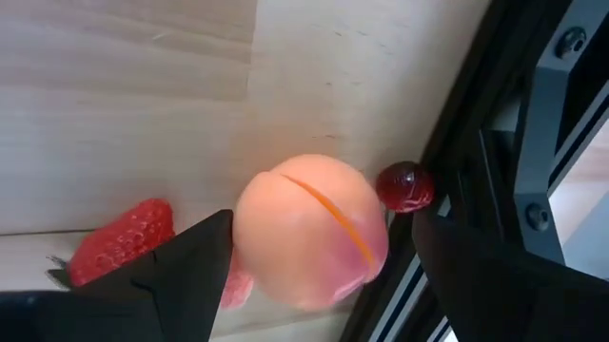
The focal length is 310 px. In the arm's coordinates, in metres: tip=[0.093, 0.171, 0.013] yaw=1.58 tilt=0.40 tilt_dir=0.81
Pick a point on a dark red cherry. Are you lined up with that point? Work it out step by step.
Dark red cherry: at (404, 185)
Where the gripper would land: (333, 222)
Error right in the image ≈ 0.035 m
Error up in the image ≈ 0.000 m
Image right, in the arm's axes = (cos(yaw), sin(yaw)) = (cos(1.58), sin(1.58)) = (-0.009, 1.000)
Image up, in the arm's axes = (-sin(yaw), cos(yaw)) = (-1.000, -0.009)
Move = error right * image right + error up * image up = 0.035 * (-0.009, 1.000) + 0.000 * (-1.000, -0.009) = (0.000, 0.035) m
Target = tip + move = (0.093, 0.171) + (0.000, 0.035) = (0.093, 0.206) m
Distance to move = sqrt(0.000^2 + 0.035^2) = 0.035 m
Lined up (within 0.02 m)? 0.035 >= 0.02, so no
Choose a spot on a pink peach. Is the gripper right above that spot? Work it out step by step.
Pink peach: at (309, 233)
Where the gripper would land: (333, 222)
Error right in the image ≈ -0.012 m
Error up in the image ≈ 0.008 m, ignoring height (the point only appears below the landing spot because of the viewpoint)
Image right, in the arm's axes = (cos(yaw), sin(yaw)) = (cos(1.58), sin(1.58)) = (-0.009, 1.000)
Image up, in the arm's axes = (-sin(yaw), cos(yaw)) = (-1.000, -0.009)
Move = error right * image right + error up * image up = -0.012 * (-0.009, 1.000) + 0.008 * (-1.000, -0.009) = (-0.008, -0.012) m
Target = tip + move = (0.093, 0.171) + (-0.008, -0.012) = (0.085, 0.159) m
Distance to move = sqrt((-0.008)^2 + (-0.012)^2) = 0.014 m
Lined up (within 0.02 m)? 0.014 < 0.02, so yes
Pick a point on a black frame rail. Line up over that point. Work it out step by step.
Black frame rail: at (533, 142)
Where the gripper would land: (333, 222)
Error right in the image ≈ 0.065 m
Error up in the image ≈ 0.026 m
Image right, in the arm's axes = (cos(yaw), sin(yaw)) = (cos(1.58), sin(1.58)) = (-0.009, 1.000)
Image up, in the arm's axes = (-sin(yaw), cos(yaw)) = (-1.000, -0.009)
Move = error right * image right + error up * image up = 0.065 * (-0.009, 1.000) + 0.026 * (-1.000, -0.009) = (-0.027, 0.065) m
Target = tip + move = (0.093, 0.171) + (-0.027, 0.065) = (0.066, 0.236) m
Distance to move = sqrt((-0.027)^2 + 0.065^2) = 0.070 m
Lined up before moving (within 0.02 m)? 0.070 >= 0.02, so no
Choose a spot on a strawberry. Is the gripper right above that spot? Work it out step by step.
Strawberry: at (120, 241)
Where the gripper would land: (333, 222)
Error right in the image ≈ -0.069 m
Error up in the image ≈ 0.004 m
Image right, in the arm's axes = (cos(yaw), sin(yaw)) = (cos(1.58), sin(1.58)) = (-0.009, 1.000)
Image up, in the arm's axes = (-sin(yaw), cos(yaw)) = (-1.000, -0.009)
Move = error right * image right + error up * image up = -0.069 * (-0.009, 1.000) + 0.004 * (-1.000, -0.009) = (-0.003, -0.069) m
Target = tip + move = (0.093, 0.171) + (-0.003, -0.069) = (0.090, 0.102) m
Distance to move = sqrt((-0.003)^2 + (-0.069)^2) = 0.069 m
Lined up (within 0.02 m)? 0.069 >= 0.02, so no
